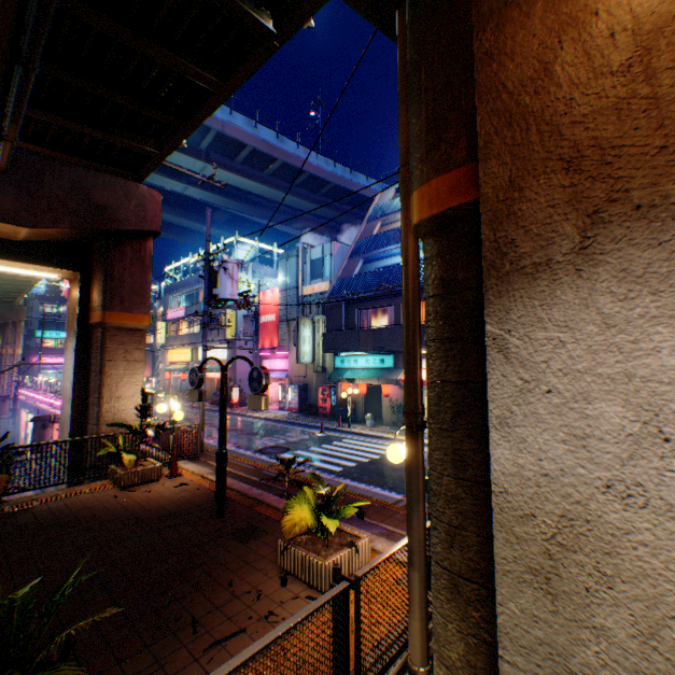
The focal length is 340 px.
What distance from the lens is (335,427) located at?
19.0 metres

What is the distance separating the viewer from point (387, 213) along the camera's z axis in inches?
934

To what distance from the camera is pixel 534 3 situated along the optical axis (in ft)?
7.77

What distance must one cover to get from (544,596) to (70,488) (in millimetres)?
11146

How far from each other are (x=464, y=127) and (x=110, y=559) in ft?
25.9

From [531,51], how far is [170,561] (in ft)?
25.4

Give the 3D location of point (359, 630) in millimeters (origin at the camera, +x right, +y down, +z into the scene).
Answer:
(214, 2831, 3348)

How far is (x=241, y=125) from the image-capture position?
1281 inches

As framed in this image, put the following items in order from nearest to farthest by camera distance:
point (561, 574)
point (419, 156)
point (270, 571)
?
point (561, 574) → point (419, 156) → point (270, 571)

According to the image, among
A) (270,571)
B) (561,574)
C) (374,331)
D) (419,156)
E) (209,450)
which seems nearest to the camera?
(561,574)

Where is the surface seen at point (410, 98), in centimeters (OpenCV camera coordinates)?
(76, -247, 353)

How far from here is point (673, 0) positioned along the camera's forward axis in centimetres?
188

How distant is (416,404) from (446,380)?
671 mm

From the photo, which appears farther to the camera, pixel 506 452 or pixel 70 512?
pixel 70 512

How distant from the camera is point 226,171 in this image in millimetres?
34981

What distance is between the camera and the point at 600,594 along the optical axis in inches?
76.9

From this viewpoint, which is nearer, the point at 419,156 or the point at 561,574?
the point at 561,574

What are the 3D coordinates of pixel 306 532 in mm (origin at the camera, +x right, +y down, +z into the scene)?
(-490, 3103, 5518)

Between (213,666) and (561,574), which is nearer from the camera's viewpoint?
(561,574)

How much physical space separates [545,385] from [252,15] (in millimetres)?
7356

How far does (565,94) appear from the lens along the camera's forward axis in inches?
87.0

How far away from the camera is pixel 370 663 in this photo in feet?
12.3

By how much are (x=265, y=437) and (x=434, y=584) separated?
1535cm
